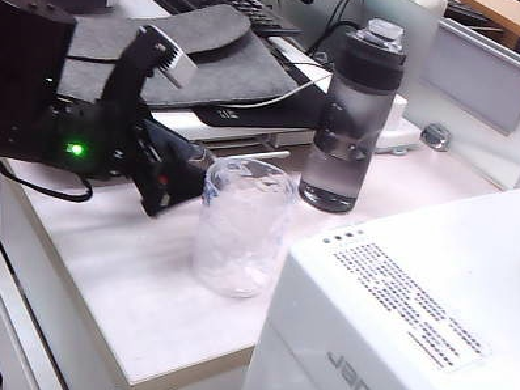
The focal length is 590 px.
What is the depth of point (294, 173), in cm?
73.4
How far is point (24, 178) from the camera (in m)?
0.59
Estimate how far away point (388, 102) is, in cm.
63.7
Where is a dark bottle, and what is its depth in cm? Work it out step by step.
Position in the image: (368, 68)
Endpoints: (323, 208), (385, 20)
Size in the image = √((385 - 323)² + (208 - 20)²) = 198 px
True size ≈ 21.2 cm
Distance from the camera = focal length × true size / size in the image = 590 × 21.2 / 198 = 63.2 cm
